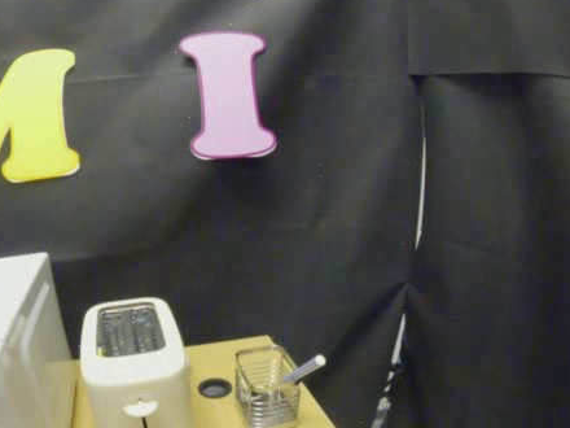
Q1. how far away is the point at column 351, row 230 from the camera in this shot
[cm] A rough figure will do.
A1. 91 centimetres

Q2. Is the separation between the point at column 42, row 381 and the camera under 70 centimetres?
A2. Yes

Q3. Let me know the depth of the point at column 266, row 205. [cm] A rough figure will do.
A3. 85 centimetres

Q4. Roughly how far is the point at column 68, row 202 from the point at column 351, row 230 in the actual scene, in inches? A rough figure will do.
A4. 24 inches

